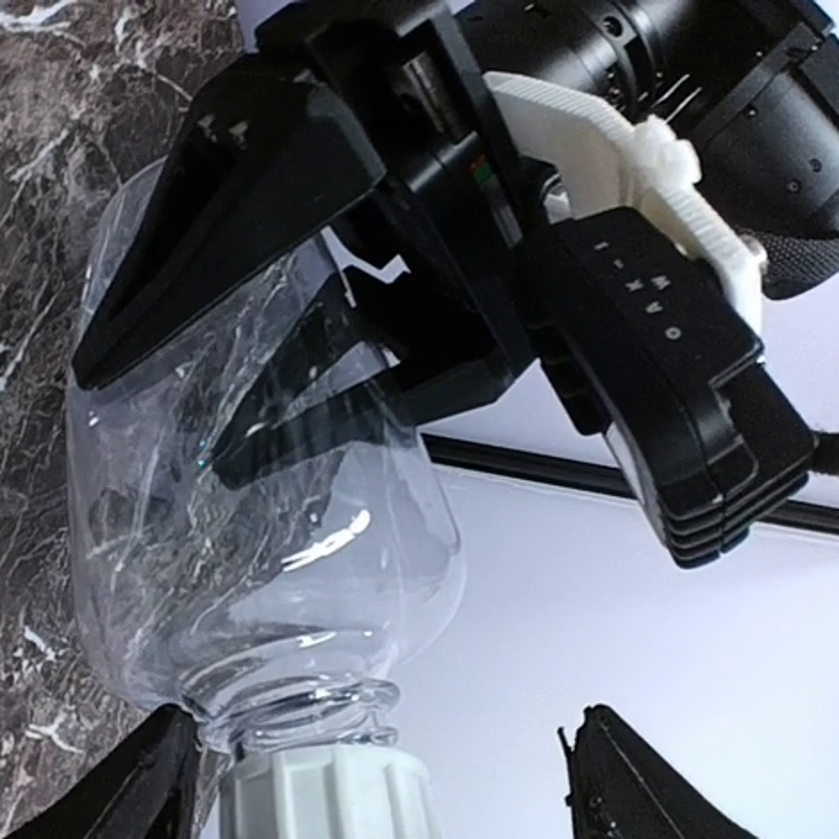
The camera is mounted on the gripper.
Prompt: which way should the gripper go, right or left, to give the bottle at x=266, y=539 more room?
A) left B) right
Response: B) right

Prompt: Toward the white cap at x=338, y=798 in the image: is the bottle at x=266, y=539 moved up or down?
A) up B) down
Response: B) down

